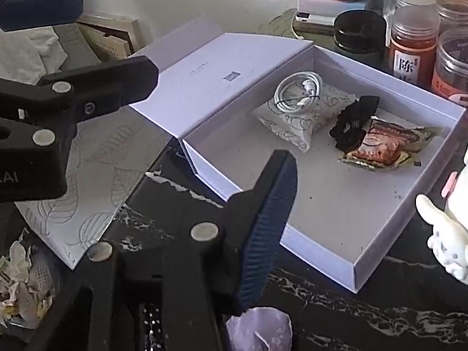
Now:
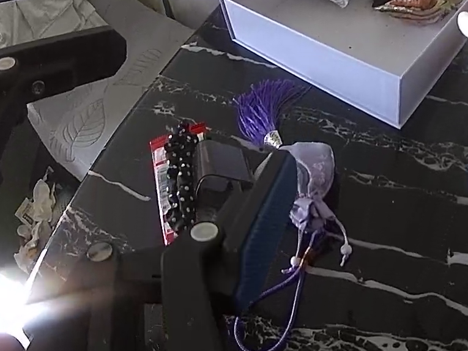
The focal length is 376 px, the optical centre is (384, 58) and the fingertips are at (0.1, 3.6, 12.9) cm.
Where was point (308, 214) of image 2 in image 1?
out of view
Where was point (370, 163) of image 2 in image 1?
[327, 326]
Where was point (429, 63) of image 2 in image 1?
[386, 235]
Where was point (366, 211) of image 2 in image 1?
out of view
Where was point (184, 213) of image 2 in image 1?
out of view
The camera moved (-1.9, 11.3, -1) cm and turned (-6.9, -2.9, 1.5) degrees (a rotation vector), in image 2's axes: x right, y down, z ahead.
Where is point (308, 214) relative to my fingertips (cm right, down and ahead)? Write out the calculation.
In image 1: out of view, so can't triangulate
Estimated depth ≈ 22.9 cm
Right of the camera ≈ -5.0 cm
Down from the camera ≈ 10.3 cm
From the fingertips = (right, down, depth) - fingertips = (-5.0, 10.3, 22.9) - (0.1, 3.6, 12.9) = (-5.1, 6.7, 10.0) cm
If I closed now, would that point be between the fingertips? no
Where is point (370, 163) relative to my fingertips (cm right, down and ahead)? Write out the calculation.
In image 1: (327, 326)
Lens distortion: too large to triangulate
Estimated depth ≈ 29.9 cm
Right of the camera ≈ -1.1 cm
Down from the camera ≈ 8.6 cm
From the fingertips = (right, down, depth) - fingertips = (-1.1, 8.6, 29.9) - (0.1, 3.6, 12.9) = (-1.2, 5.0, 17.0) cm
If I closed now, would that point be between the fingertips? no
